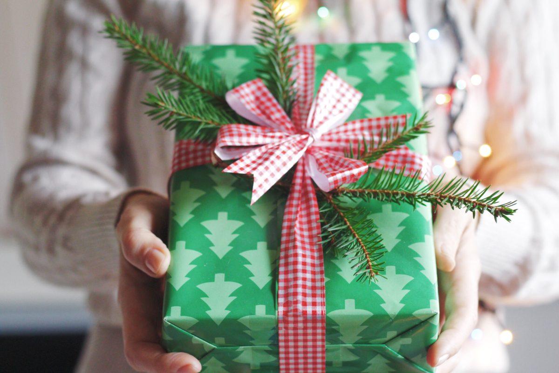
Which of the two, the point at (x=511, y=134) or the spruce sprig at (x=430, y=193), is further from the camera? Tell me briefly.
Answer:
The point at (x=511, y=134) is further.
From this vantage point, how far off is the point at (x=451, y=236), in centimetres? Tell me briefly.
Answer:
The point at (x=451, y=236) sits about 55 cm away.
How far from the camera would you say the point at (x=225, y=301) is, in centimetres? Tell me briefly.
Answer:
I'd say 50 cm.
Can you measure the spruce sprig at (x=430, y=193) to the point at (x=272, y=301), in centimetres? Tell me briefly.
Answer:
I get 12 cm.
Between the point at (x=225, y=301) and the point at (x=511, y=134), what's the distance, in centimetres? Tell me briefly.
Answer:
Best guess: 31 cm.
